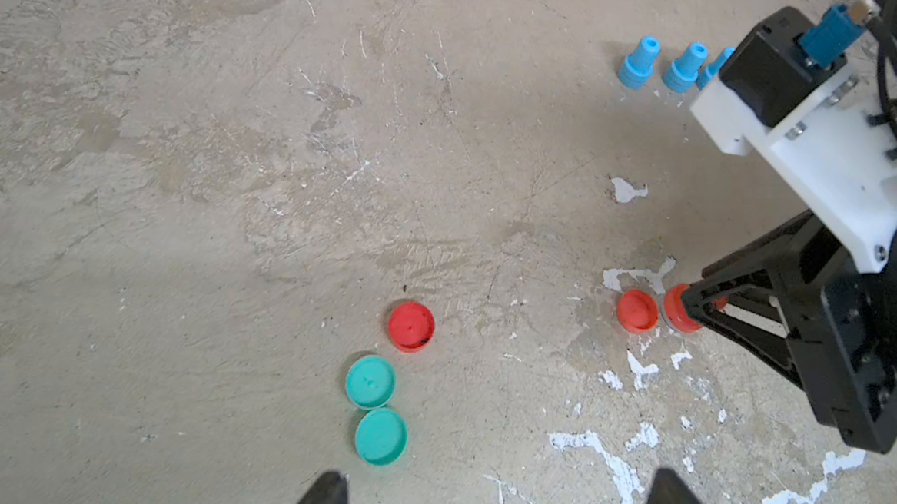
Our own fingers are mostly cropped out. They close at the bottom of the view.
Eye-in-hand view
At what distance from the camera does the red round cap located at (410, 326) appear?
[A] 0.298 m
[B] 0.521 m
A
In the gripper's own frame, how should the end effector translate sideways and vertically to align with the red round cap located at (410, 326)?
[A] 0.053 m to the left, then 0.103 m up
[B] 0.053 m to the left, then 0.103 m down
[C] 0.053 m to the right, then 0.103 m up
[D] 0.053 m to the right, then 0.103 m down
B
